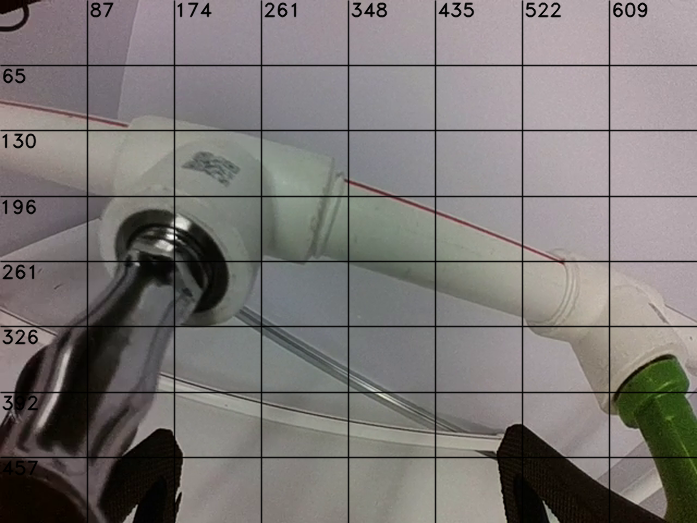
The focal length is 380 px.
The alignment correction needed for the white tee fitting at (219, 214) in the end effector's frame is 2.6 centimeters to the left and 6.5 centimeters up.
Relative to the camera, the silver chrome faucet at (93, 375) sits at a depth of 4.6 centimeters.
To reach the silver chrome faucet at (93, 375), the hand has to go left.
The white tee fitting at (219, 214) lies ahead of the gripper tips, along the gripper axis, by 0.6 centimeters.
